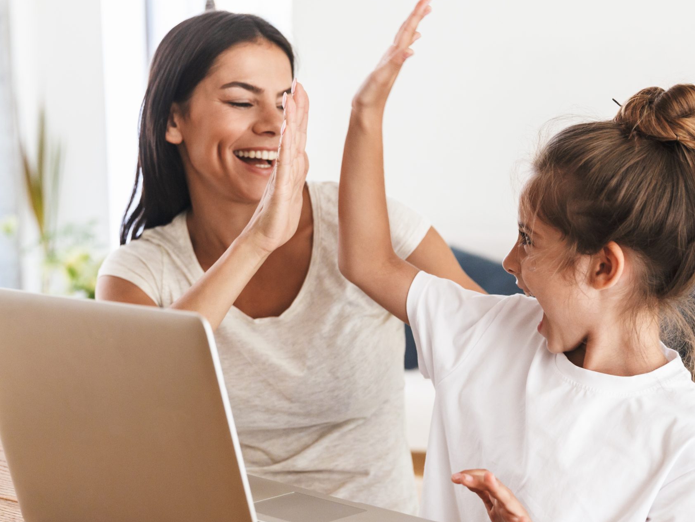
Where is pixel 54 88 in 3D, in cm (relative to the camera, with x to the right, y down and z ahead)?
(-137, -81, 426)

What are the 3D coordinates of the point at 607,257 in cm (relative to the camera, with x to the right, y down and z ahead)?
(31, 0, 107)

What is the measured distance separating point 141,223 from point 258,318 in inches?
10.9

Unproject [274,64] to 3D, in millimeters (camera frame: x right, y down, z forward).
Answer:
(-118, -317, 1473)

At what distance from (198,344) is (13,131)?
393 centimetres

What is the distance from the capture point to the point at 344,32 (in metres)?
3.86

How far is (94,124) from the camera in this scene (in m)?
4.25

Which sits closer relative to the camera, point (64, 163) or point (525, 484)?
point (525, 484)

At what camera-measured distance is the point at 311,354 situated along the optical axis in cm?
140

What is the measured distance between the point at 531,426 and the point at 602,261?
0.21m

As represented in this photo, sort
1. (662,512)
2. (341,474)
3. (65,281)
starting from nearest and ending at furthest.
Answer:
(662,512)
(341,474)
(65,281)

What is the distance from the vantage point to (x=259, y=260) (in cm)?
121

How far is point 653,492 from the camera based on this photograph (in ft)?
3.08

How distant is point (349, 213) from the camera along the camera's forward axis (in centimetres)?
129

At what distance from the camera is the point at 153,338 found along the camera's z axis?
24.9 inches

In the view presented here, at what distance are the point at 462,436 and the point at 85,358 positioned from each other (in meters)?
0.59

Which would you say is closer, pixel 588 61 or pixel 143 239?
pixel 143 239

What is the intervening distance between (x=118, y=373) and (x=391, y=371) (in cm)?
85

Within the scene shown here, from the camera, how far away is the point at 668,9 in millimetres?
3250

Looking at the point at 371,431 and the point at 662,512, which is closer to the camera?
the point at 662,512

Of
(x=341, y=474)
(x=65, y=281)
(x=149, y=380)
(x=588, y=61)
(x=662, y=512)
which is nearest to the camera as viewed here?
(x=149, y=380)

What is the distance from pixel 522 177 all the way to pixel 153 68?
5.68ft

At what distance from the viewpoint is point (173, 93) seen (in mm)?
1467
